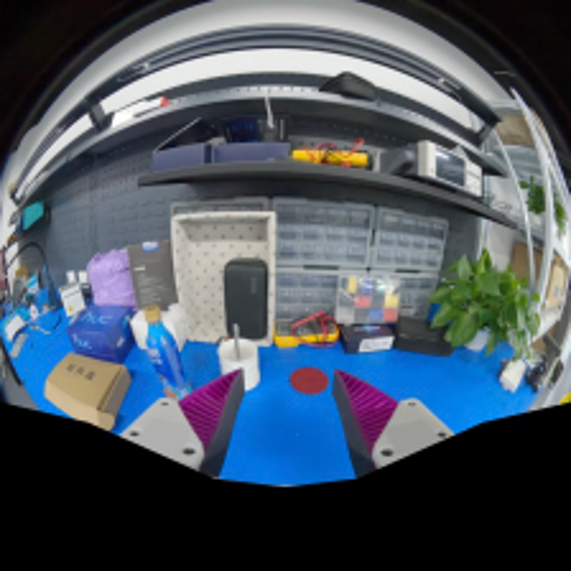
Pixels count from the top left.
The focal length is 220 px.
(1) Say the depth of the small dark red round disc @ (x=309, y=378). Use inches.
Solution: around 19.1 inches
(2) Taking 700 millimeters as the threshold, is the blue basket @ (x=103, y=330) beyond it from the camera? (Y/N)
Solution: N
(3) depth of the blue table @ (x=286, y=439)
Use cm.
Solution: around 33.3 centimeters
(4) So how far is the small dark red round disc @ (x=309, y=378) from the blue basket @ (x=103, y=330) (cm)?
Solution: around 54.2 centimeters
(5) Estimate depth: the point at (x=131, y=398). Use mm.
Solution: around 362 millimeters
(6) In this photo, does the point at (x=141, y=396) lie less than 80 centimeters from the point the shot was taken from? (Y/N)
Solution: Y
